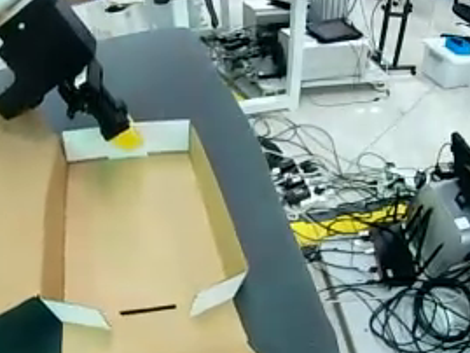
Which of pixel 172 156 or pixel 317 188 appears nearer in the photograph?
pixel 172 156

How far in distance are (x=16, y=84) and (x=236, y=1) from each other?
2.605 metres

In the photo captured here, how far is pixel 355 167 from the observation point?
1550 mm

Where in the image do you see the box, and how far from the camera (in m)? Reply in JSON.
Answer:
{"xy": [142, 231], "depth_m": 0.324}

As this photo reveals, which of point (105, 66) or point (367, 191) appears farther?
point (367, 191)

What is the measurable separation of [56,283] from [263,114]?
1.619 m

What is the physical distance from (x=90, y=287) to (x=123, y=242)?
0.175 ft

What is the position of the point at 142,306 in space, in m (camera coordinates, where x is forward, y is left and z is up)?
(0.268, 0.072, -0.101)

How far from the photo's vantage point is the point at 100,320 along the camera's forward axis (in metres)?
0.240

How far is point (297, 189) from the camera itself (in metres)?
1.385

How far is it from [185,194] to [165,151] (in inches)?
2.57

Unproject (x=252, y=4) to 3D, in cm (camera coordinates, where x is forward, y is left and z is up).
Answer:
(212.4, -13.9, 107.6)

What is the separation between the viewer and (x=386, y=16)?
6.099ft

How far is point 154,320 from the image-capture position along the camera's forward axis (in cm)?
25.9

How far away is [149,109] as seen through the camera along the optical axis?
0.479 metres

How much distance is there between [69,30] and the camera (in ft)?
0.866

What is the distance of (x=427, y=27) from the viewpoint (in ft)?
9.898

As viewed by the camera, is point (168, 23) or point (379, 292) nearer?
point (379, 292)
